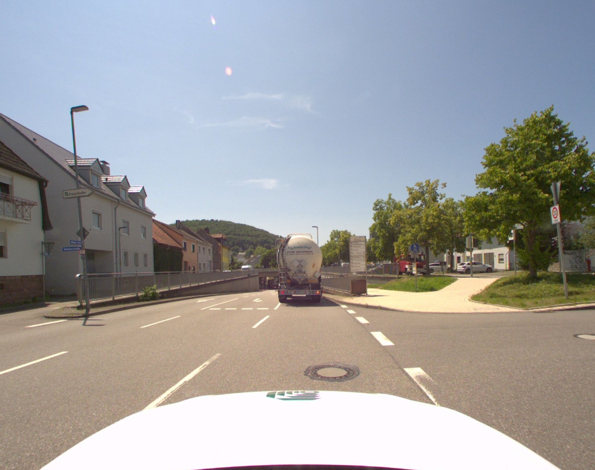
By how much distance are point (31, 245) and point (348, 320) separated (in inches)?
717

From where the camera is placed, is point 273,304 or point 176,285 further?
point 176,285

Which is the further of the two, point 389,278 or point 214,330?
point 389,278

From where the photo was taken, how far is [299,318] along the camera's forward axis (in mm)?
10742

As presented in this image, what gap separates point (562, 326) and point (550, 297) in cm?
572

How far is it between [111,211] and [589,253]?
42.5 metres

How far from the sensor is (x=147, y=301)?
61.4 feet

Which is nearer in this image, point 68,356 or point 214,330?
point 68,356

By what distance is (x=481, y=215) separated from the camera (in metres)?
16.1

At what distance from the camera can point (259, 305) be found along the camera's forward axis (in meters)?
17.6

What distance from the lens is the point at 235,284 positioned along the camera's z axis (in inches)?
1984

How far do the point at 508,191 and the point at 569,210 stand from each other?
290 centimetres

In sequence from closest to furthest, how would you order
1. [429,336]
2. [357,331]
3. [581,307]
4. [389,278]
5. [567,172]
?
[429,336] < [357,331] < [581,307] < [567,172] < [389,278]

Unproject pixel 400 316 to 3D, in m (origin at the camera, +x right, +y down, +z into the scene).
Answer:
(3.43, 2.69, 10.68)

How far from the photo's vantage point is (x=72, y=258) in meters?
21.7

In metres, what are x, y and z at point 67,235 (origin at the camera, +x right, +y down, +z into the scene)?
(-15.74, 0.08, 21.81)

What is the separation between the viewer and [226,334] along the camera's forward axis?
7.80 meters

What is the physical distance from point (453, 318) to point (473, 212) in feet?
27.3

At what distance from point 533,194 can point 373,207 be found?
24.4m

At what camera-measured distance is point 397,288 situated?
79.2 feet

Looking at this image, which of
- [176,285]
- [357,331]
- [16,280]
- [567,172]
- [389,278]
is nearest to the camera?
[357,331]

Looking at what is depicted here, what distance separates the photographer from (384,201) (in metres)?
40.4

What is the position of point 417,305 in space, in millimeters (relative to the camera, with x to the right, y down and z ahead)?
(5043, 2942, 13559)
